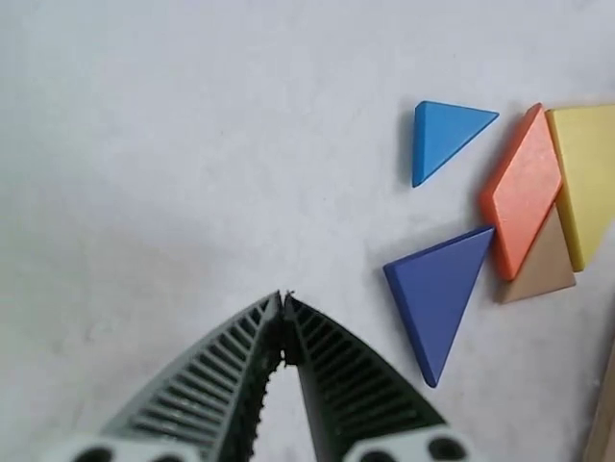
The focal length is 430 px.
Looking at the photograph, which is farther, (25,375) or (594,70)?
(594,70)

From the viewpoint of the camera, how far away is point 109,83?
15.6 centimetres

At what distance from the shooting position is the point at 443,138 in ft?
0.55

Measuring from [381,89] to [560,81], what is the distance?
0.272 ft

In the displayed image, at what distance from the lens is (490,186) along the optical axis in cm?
17.2

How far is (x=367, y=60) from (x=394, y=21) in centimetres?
2.1

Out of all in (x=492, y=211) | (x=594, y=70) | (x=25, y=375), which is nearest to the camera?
(x=25, y=375)

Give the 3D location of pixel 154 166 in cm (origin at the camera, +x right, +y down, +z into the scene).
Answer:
(-5.5, -2.4, 15.6)

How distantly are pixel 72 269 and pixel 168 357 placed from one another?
44 mm

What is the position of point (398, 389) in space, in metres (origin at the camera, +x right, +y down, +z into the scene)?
(0.018, 0.032, 0.088)

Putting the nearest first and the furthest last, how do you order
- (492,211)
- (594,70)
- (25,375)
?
1. (25,375)
2. (492,211)
3. (594,70)

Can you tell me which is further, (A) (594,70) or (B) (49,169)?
(A) (594,70)

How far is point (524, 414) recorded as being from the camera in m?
0.17

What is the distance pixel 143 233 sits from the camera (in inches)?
5.98

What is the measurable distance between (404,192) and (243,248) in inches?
2.62

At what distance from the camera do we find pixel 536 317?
175 millimetres

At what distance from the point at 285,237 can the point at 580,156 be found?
124 millimetres

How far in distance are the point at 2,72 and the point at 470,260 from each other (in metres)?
0.18

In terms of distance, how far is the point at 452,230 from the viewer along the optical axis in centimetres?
17.3

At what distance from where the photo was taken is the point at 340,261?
0.16 metres

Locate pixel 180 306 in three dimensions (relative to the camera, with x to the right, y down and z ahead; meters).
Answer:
(-0.044, 0.026, 0.151)

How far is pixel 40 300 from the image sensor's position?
0.472 ft

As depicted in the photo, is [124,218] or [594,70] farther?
[594,70]
